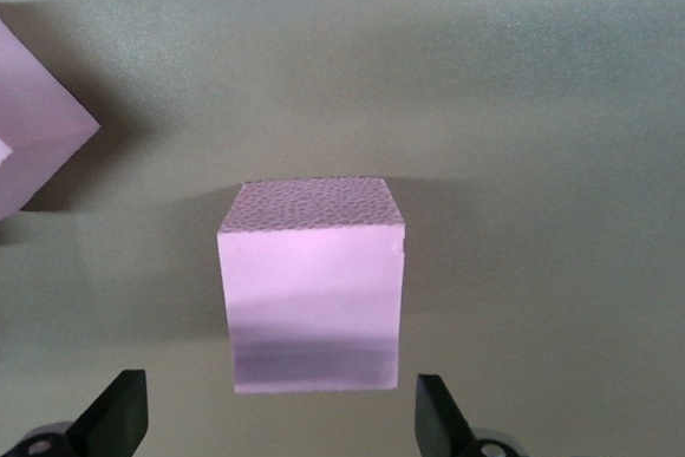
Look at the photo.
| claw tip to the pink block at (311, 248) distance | 6 cm |
